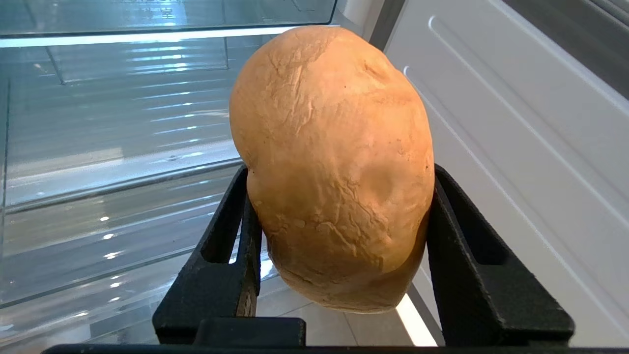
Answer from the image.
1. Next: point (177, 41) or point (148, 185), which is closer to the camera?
Point (177, 41).
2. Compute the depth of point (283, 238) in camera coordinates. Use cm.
About 8.6 cm.
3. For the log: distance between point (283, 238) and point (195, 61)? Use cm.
About 33.6 cm.
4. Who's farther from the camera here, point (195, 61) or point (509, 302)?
Point (195, 61).
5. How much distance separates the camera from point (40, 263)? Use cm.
About 39.1 cm.
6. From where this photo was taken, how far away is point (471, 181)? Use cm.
About 24.2 cm.
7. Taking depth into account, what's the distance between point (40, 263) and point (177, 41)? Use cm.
About 32.4 cm.
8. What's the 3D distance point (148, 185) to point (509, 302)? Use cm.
About 46.3 cm.
